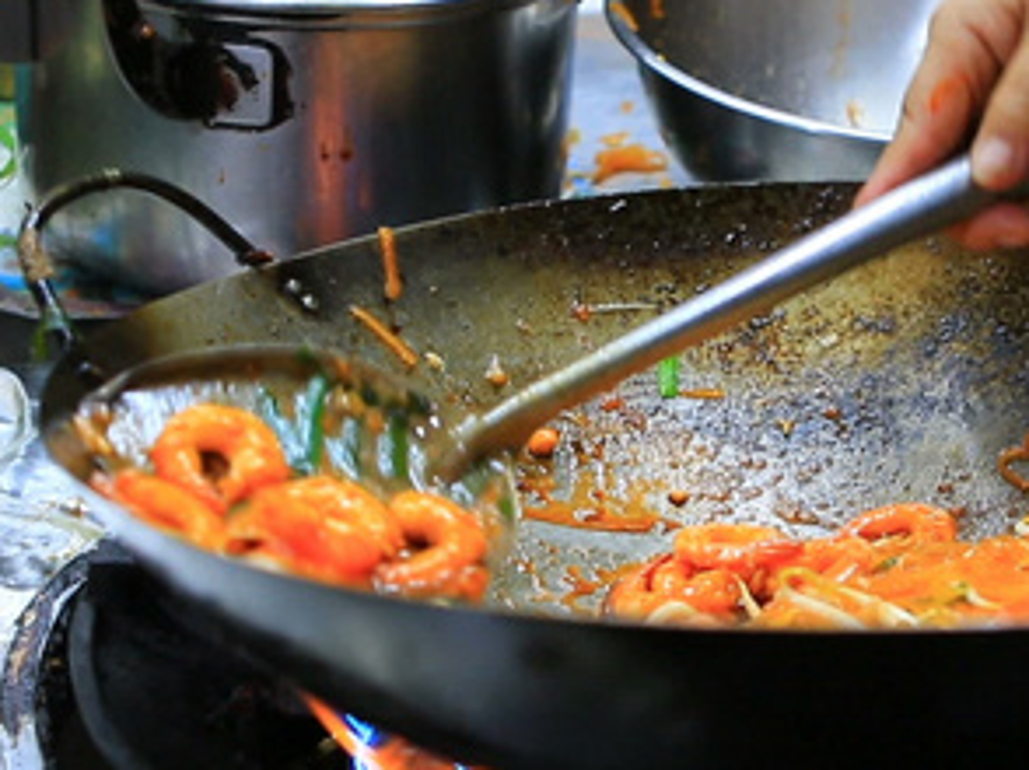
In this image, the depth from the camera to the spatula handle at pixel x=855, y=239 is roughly 902 mm.
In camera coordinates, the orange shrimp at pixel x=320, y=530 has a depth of 788 mm.
